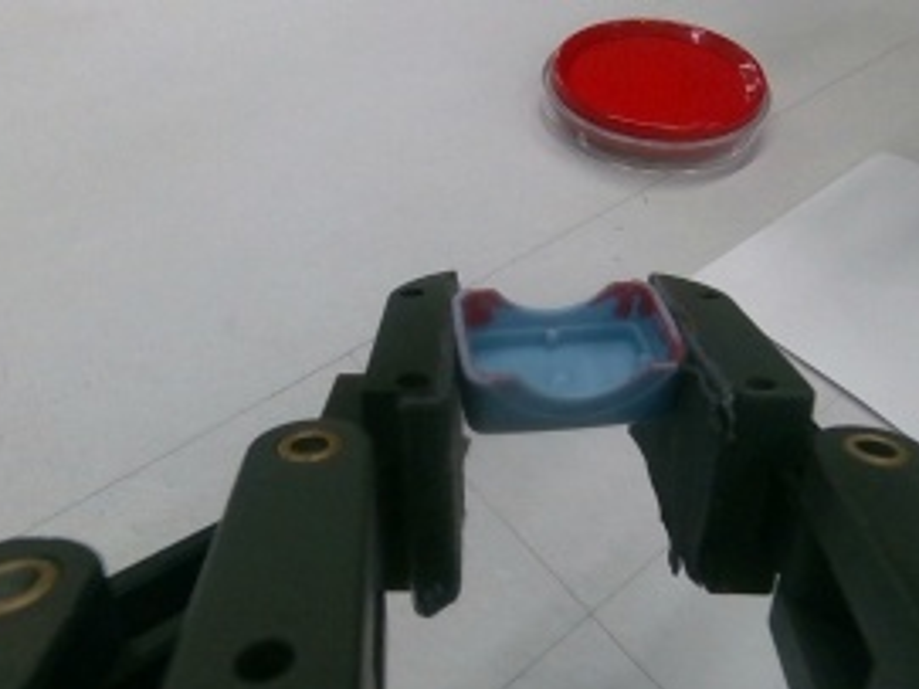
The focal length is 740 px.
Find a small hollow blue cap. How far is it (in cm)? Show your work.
Location: (554, 347)
Edges: (461, 362), (681, 352)
Size in the image = √((681 − 461)² + (362 − 352)²) = 220 px
Real size ≈ 2.3 cm
Depth = focal length × real size ÷ size in the image = 740 × 2.3 ÷ 220 = 7.7 cm
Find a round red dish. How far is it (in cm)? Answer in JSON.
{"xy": [656, 83], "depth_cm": 25.8}
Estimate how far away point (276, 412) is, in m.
0.183
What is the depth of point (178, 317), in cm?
20.1
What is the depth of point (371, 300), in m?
0.207
